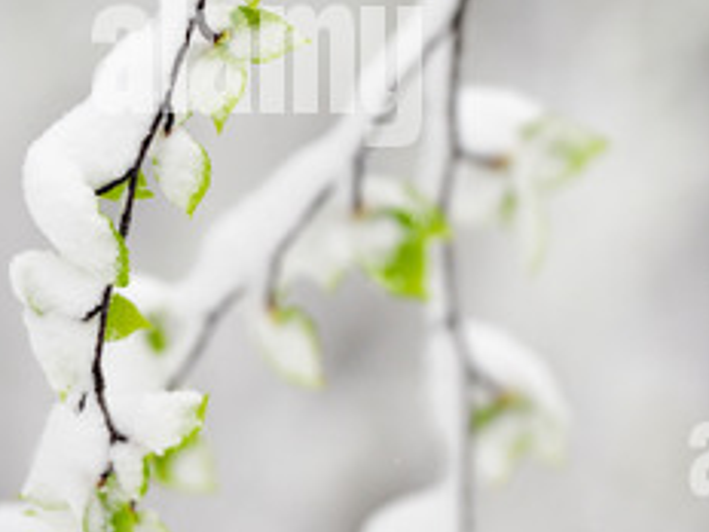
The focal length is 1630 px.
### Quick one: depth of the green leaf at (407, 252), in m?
Seen from the camera, the green leaf at (407, 252) lies at a depth of 0.559 meters.

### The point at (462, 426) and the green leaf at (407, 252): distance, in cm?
As the crow flies, the point at (462, 426) to the green leaf at (407, 252) is 8.9 centimeters.

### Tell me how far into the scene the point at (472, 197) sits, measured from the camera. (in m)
The camera sees the point at (472, 197) at a depth of 0.593 meters.

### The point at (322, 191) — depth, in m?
Relative to the camera, the point at (322, 191) sits at a depth of 0.568 meters.

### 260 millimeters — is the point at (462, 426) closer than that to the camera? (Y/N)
N

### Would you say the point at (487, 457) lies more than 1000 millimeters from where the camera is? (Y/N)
N

